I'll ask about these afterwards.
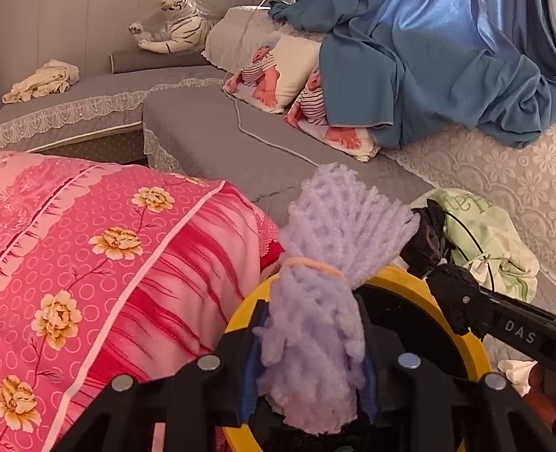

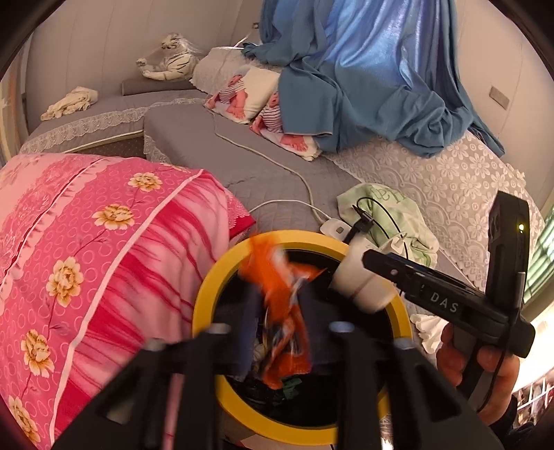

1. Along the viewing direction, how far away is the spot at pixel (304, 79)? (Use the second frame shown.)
about 31 in
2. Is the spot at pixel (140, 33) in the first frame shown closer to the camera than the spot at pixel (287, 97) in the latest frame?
no
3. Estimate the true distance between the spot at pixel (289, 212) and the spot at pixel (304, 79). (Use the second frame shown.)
about 28 in
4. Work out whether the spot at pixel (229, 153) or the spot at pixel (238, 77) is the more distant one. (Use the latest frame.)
the spot at pixel (238, 77)
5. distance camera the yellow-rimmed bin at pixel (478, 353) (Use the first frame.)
about 9 in
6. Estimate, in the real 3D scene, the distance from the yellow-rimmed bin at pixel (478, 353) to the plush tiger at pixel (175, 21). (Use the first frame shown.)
about 89 in
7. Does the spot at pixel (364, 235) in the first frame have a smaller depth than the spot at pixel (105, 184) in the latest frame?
yes
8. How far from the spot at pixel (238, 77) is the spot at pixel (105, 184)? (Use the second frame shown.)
about 44 in
